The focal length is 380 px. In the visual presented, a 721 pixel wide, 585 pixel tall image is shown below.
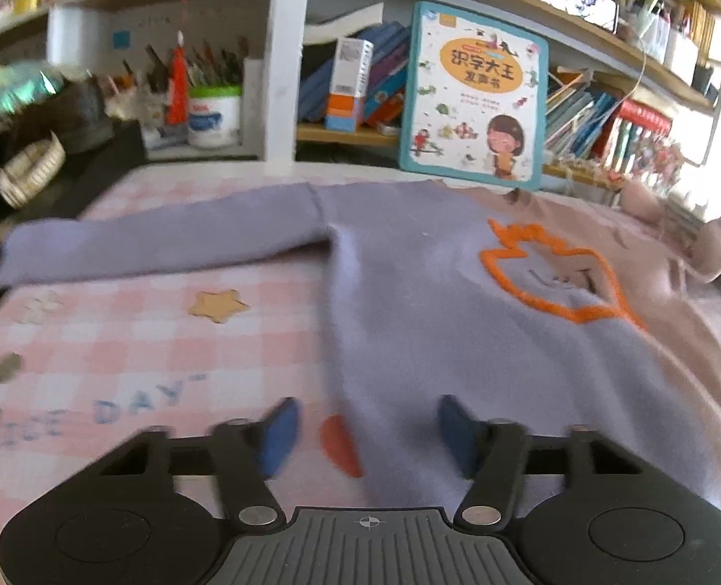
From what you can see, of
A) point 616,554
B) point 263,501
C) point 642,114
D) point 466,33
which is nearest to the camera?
point 616,554

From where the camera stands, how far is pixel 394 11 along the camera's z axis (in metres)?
0.515

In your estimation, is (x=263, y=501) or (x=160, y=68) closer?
(x=263, y=501)

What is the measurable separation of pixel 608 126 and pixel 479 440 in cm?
80.4

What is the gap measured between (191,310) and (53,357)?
9.4 centimetres

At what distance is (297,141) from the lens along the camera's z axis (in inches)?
20.95

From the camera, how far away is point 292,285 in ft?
0.828

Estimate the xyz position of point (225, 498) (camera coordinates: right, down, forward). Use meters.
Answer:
(-0.026, 0.039, 0.061)

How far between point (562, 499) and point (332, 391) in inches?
5.16

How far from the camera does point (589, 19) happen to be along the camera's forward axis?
0.432 m

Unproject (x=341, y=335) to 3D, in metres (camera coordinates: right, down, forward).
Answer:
(-0.010, 0.021, 0.191)

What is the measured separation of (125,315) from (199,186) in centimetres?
23.7

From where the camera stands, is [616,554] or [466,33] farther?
[466,33]

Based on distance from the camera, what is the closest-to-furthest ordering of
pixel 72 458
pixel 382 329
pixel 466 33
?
pixel 72 458, pixel 382 329, pixel 466 33

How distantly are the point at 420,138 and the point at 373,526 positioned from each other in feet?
1.750

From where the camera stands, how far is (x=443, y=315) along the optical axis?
21.4cm

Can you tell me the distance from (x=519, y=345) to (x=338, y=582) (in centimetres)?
18.5

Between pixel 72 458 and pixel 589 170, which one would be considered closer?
pixel 72 458

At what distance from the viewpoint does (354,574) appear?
46 millimetres

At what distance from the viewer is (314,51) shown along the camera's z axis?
48.8cm

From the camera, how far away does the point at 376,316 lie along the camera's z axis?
0.206 m

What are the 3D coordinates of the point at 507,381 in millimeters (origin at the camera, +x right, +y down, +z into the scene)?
(74, 44, 178)

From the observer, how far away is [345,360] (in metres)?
0.176
